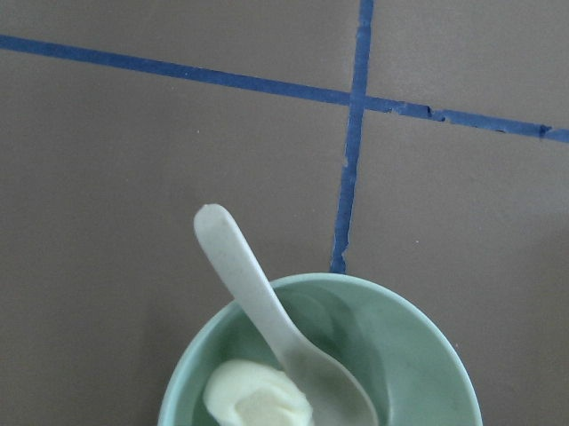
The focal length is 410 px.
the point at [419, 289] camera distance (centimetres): 24.5
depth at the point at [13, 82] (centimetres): 26.0
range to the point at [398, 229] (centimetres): 25.3
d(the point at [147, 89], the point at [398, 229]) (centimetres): 18.3
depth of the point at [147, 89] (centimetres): 26.5
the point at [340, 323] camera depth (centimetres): 21.9
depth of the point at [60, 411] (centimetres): 21.8
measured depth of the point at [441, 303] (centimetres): 24.4
